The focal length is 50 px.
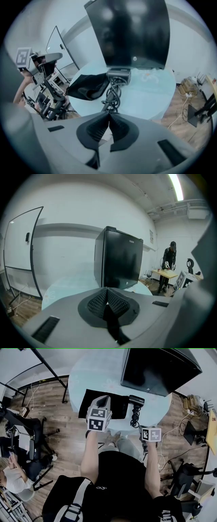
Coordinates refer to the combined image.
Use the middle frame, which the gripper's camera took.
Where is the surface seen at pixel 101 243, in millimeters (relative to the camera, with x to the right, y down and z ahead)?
(-49, -125, 348)

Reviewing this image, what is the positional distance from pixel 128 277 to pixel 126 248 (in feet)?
0.754

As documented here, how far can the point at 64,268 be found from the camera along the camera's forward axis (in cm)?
65.5

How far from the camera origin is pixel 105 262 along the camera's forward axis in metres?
0.299

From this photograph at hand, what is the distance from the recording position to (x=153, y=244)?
1665 millimetres

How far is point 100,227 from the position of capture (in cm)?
70.5

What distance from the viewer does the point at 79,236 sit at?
701mm

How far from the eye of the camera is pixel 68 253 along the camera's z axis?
0.665m

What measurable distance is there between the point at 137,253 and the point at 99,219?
771 mm

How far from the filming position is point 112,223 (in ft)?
2.563

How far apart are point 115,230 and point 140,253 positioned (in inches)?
12.22

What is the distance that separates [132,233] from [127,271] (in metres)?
1.037

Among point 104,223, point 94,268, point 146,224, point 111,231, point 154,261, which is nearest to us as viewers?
point 111,231

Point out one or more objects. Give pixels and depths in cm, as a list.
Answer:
- cabinet (118, 260): 32.9 cm

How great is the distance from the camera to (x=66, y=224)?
0.501 metres

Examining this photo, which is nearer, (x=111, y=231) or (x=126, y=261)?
(x=111, y=231)

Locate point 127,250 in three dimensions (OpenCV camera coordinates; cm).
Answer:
(13.6, -7.8, 34.7)

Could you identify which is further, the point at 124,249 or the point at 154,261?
the point at 154,261
